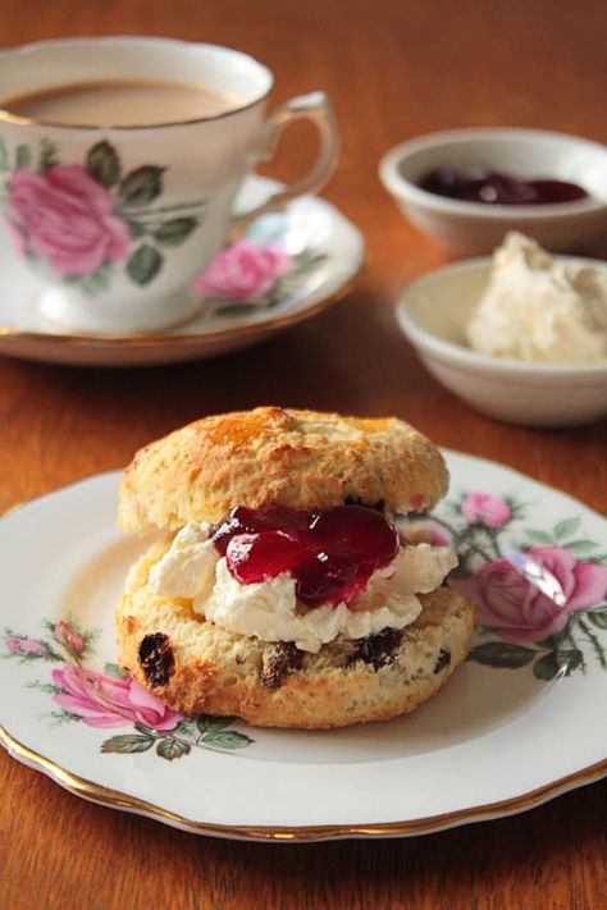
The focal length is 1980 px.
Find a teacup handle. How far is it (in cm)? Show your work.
Location: (324, 156)
Endpoints: (237, 229), (324, 94)
Size in pixels = √((324 - 237)² + (229 - 94)²) = 161 px
Real size ≈ 4.7 cm
Depth = focal length · real size / size in pixels = 1980 · 4.7 / 161 = 57.8 cm
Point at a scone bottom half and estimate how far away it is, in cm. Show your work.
Location: (283, 667)
Endpoints: (119, 654), (452, 670)
Size in pixels = √((452 - 119)² + (670 - 654)²) = 333 px
Real size ≈ 6.4 cm
Depth = focal length · real size / size in pixels = 1980 · 6.4 / 333 = 38.1 cm
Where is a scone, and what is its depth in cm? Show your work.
Location: (288, 571)
Endpoints: (119, 510), (470, 635)
Size in pixels = √((470 - 119)² + (635 - 510)²) = 373 px
Real size ≈ 7.3 cm
Depth = focal length · real size / size in pixels = 1980 · 7.3 / 373 = 38.8 cm
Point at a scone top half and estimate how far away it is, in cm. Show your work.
Location: (281, 466)
Endpoints: (122, 481), (442, 458)
Size in pixels = √((442 - 122)² + (481 - 458)²) = 321 px
Real size ≈ 6.5 cm
Depth = focal length · real size / size in pixels = 1980 · 6.5 / 321 = 40.1 cm
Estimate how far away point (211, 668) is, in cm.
37.9
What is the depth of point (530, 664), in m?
0.40
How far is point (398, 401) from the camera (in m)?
0.54
